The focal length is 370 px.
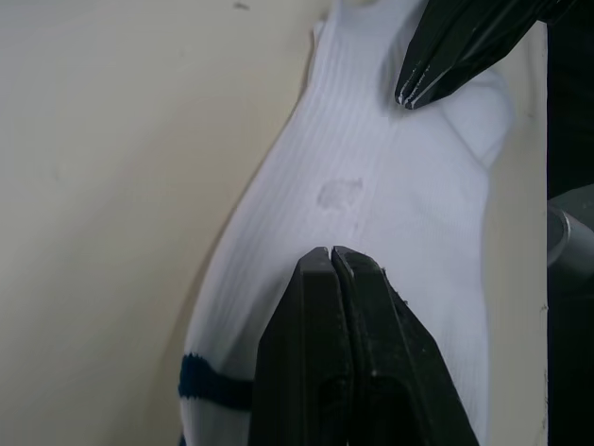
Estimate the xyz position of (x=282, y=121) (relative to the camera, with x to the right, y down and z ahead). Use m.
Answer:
(-0.005, -0.036, 0.130)

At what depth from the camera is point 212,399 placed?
3.12 inches

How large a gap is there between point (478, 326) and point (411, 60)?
0.093 m

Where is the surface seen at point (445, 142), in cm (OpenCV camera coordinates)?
(5.6, -3.1, 14.0)

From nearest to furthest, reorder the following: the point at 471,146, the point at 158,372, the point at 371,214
the point at 158,372
the point at 371,214
the point at 471,146

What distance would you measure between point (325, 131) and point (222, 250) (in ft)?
0.175

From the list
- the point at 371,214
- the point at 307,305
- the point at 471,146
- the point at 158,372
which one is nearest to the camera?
the point at 307,305

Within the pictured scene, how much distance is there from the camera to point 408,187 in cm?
12.5

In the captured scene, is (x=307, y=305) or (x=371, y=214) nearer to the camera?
(x=307, y=305)

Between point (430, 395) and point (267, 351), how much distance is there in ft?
0.088

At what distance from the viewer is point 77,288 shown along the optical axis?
95 mm

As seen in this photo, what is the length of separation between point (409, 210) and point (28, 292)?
0.110 meters

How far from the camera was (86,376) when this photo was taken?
8.6 centimetres

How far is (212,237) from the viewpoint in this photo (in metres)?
0.104

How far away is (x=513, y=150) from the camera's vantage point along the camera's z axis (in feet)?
0.552

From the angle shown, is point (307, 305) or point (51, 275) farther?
point (51, 275)

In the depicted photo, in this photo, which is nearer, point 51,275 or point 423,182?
point 51,275

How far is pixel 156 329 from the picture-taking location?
0.091 meters

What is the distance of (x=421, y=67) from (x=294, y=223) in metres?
0.074

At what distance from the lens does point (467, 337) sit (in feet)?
0.360

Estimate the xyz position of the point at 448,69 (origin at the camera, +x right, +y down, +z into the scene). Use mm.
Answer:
(51, -52, 125)

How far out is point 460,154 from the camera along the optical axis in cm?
14.0
